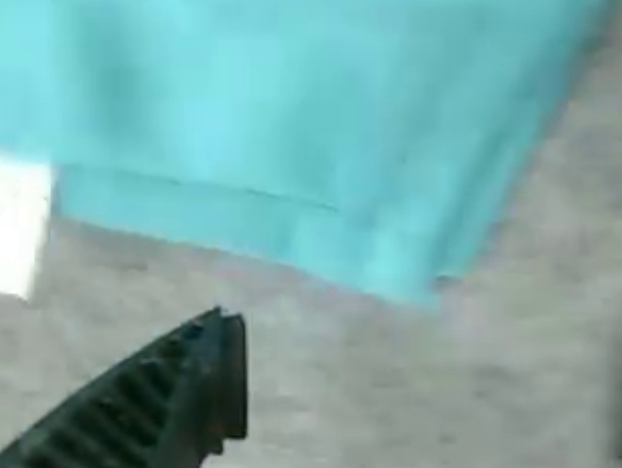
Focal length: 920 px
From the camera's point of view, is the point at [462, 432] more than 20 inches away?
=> no
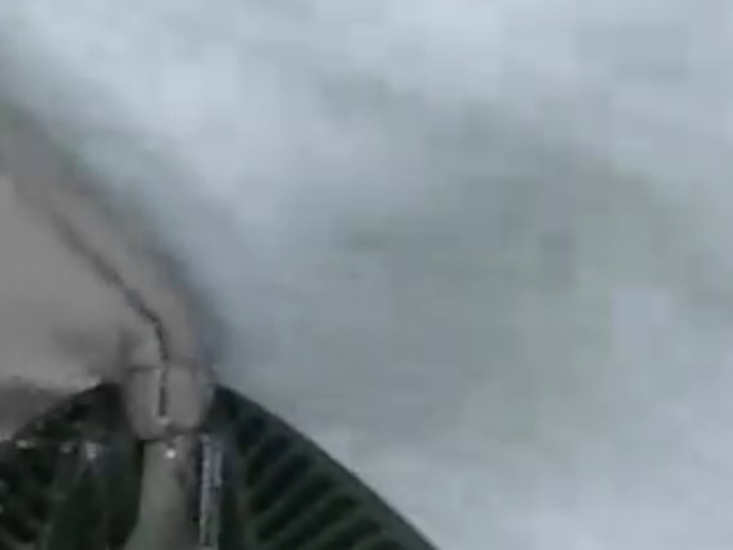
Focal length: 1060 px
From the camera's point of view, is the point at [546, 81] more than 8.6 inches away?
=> no
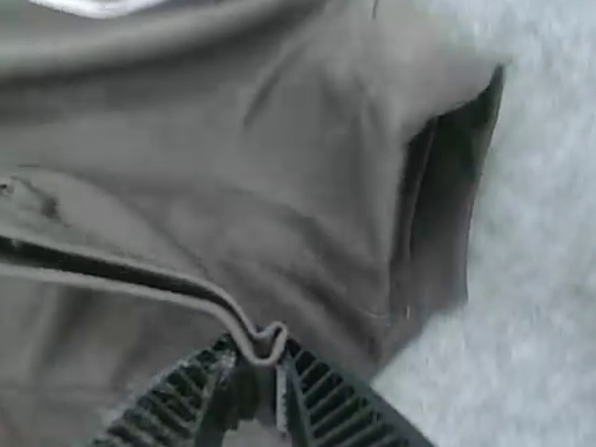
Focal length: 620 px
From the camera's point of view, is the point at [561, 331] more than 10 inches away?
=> no
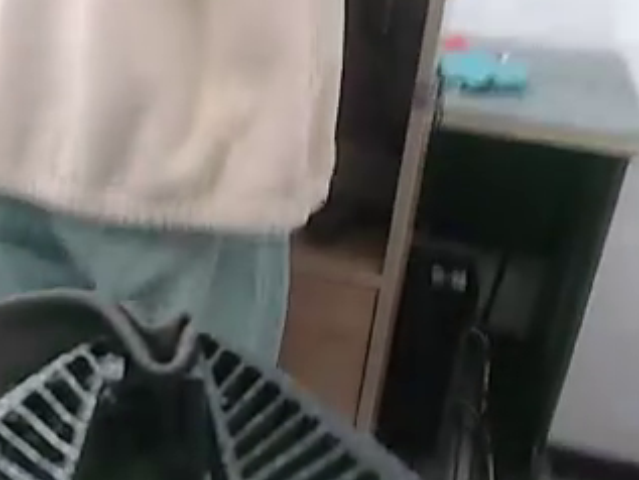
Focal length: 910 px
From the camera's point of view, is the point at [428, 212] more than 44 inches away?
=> yes
